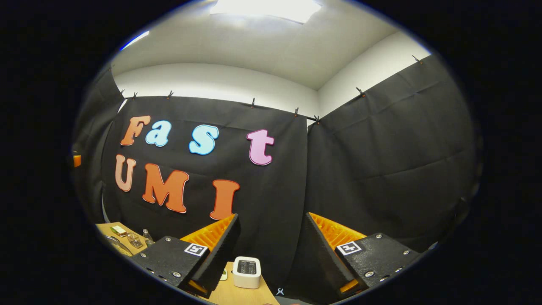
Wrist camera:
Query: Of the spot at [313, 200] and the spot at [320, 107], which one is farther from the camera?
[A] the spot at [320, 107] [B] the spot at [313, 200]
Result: A
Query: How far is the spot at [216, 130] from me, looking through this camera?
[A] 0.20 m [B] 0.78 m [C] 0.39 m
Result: B
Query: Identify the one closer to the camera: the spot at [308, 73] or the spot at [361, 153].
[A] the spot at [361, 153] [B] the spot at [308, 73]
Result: A
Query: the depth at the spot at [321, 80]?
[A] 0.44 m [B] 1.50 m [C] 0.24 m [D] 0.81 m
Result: B
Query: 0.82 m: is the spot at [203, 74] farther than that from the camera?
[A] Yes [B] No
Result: A
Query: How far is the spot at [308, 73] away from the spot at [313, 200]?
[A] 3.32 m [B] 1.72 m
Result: B
